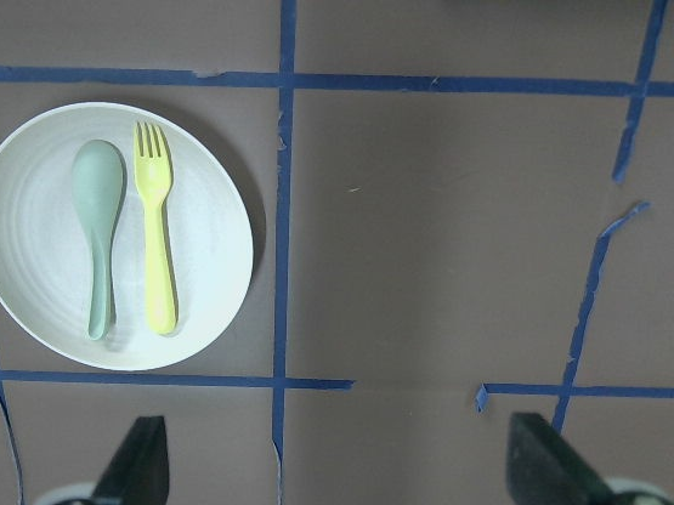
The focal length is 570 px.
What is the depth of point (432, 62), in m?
0.38
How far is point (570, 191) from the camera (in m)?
0.41
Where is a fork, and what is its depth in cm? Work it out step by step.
Location: (152, 151)
Endpoints: (151, 124), (157, 331)
Span in the image = √((157 − 151)² + (331 − 124)²) = 207 px
Physical span ≈ 15.5 cm
Distance = focal length × physical span ÷ span in the image = 570 × 15.5 ÷ 207 = 42.7 cm
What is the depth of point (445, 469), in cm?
50.1
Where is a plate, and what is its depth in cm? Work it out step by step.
Location: (33, 249)
Endpoints: (10, 134), (214, 338)
Span in the image = √((214 − 10)² + (338 − 134)²) = 288 px
Physical span ≈ 19.7 cm
Distance = focal length × physical span ÷ span in the image = 570 × 19.7 ÷ 288 = 39.0 cm
